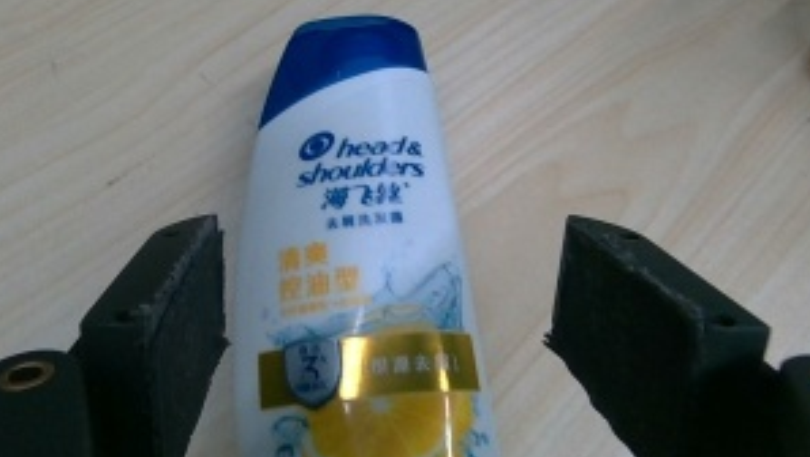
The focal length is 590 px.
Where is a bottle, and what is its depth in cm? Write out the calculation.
Pixel: (362, 300)
Endpoints: (238, 312), (466, 272)
Size in pixels = √((466 - 238)² + (312 - 272)²) = 231 px
Physical size ≈ 5.7 cm
Depth = focal length · physical size / size in pixels = 590 · 5.7 / 231 = 14.6 cm
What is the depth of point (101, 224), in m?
0.18
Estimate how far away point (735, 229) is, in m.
0.19
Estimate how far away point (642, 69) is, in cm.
21.8
